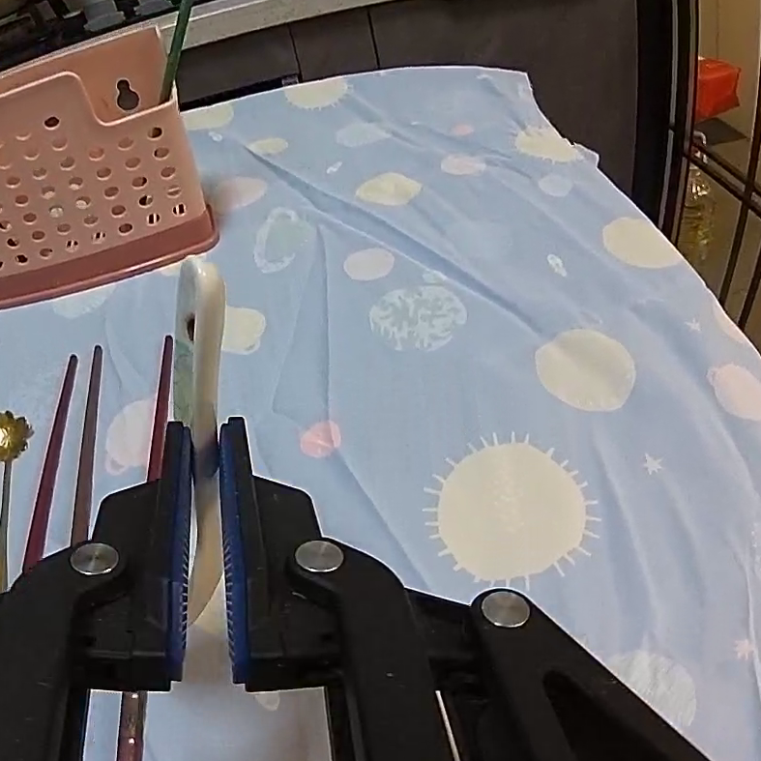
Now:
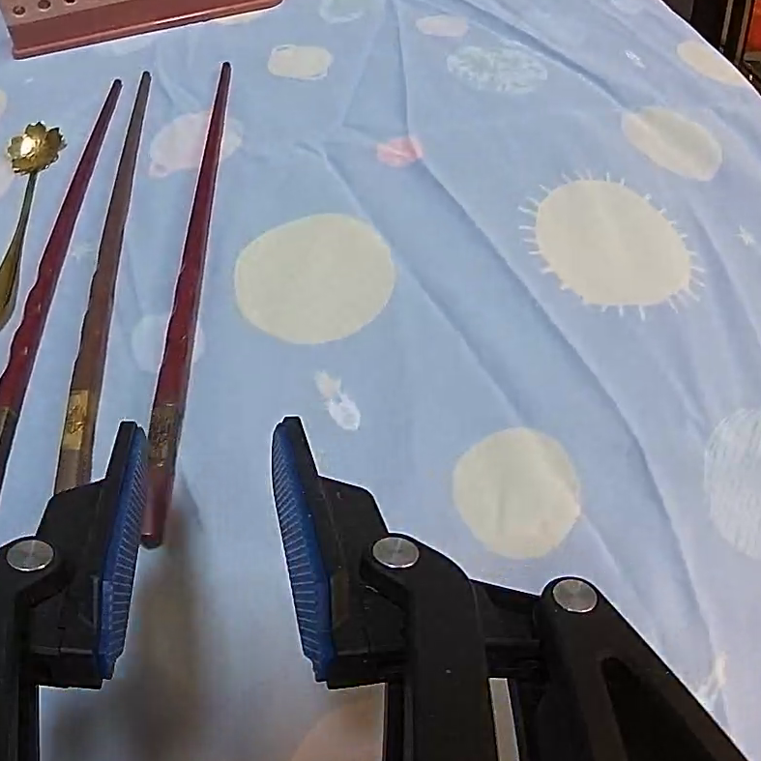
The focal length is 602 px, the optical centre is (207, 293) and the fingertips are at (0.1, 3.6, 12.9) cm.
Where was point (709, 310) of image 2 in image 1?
[600, 560]
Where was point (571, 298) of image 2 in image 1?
[464, 578]
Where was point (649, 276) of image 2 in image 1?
[542, 540]
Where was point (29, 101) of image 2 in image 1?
out of view
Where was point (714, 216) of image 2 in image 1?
[618, 450]
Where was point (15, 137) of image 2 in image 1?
out of view
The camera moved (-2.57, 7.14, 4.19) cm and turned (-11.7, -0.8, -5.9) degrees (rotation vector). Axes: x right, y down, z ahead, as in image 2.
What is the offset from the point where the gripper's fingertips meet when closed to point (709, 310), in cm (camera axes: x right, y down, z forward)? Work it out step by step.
In image 1: (600, 560)
Lens distortion: too large to triangulate
Depth by eye ≈ 14.4 cm
Right of the camera ≈ 16.3 cm
Down from the camera ≈ 0.6 cm
Offset = (right, down, depth) − fingertips = (16.3, 0.6, 14.4) − (0.1, 3.6, 12.9) = (16.2, -3.0, 1.5) cm
Between the fingers? no
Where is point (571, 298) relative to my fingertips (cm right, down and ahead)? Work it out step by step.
In image 1: (464, 578)
Lens distortion: too large to triangulate
Depth by eye ≈ 16.1 cm
Right of the camera ≈ 11.3 cm
Down from the camera ≈ 0.1 cm
Offset = (right, down, depth) − fingertips = (11.3, 0.1, 16.1) − (0.1, 3.6, 12.9) = (11.2, -3.5, 3.2) cm
Between the fingers? no
